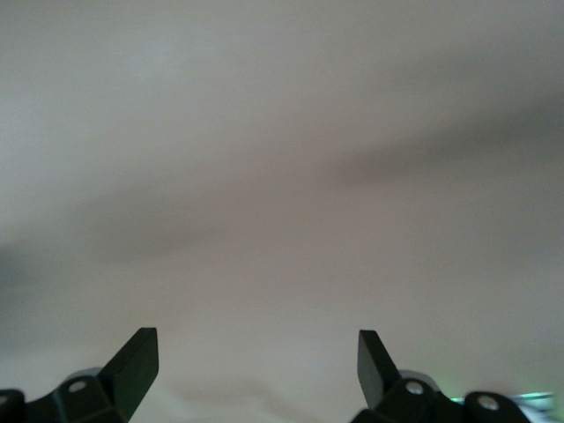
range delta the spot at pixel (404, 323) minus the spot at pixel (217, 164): 8.5 cm
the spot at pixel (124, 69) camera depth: 43.1 cm
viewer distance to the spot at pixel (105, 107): 45.6 cm
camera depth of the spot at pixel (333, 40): 38.7 cm
